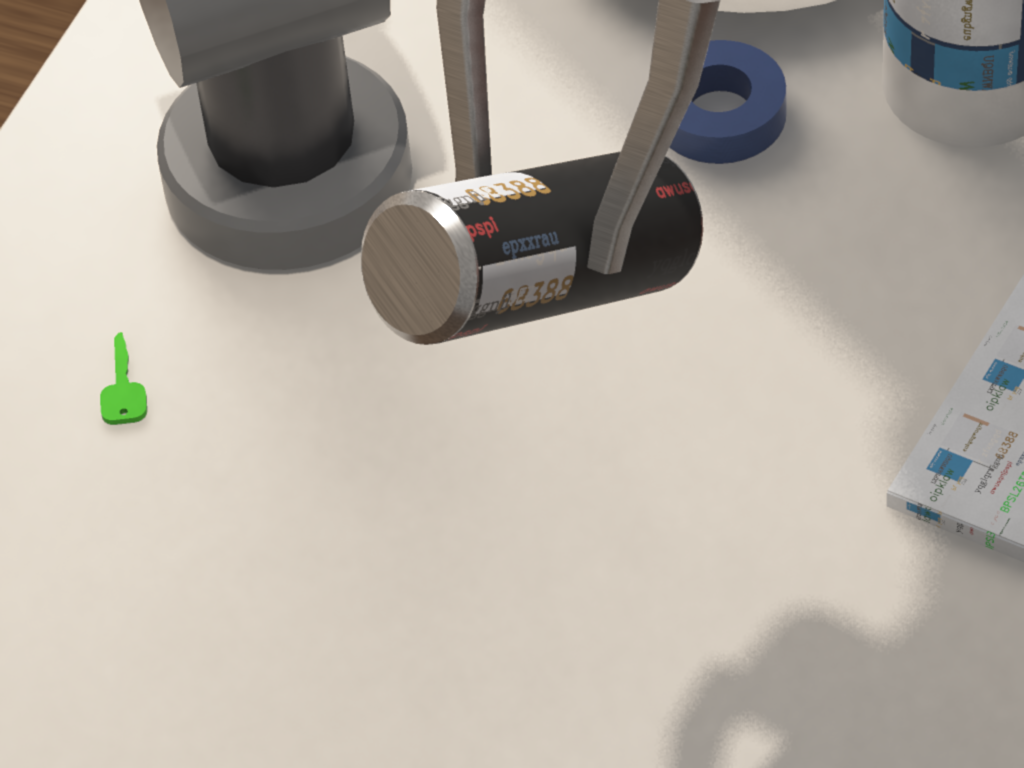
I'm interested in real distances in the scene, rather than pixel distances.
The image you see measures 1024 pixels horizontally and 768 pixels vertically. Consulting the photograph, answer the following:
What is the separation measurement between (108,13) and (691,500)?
43.6 centimetres

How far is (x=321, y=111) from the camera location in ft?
5.710

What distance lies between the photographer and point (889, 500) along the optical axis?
1.663 metres

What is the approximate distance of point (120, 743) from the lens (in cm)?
161.3

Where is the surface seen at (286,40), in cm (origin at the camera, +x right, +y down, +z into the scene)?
(-10.2, -15.6, 168.2)

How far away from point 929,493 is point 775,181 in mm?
211

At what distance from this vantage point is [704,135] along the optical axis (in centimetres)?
179.2

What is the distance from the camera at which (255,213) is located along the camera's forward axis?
1.757 metres

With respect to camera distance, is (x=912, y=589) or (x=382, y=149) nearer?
(x=912, y=589)

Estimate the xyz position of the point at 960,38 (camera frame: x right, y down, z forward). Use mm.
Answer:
(211, -163, 1745)

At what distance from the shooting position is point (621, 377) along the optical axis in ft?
5.658

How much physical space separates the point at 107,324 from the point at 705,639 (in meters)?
0.340

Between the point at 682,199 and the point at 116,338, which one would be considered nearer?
the point at 682,199

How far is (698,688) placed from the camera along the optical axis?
161.2 centimetres

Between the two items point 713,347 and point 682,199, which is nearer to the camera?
point 682,199

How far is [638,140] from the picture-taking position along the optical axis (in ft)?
4.153

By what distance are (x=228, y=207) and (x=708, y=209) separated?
23.1cm

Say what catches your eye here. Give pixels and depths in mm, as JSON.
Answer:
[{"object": "can", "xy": [519, 248], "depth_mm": 1263}]
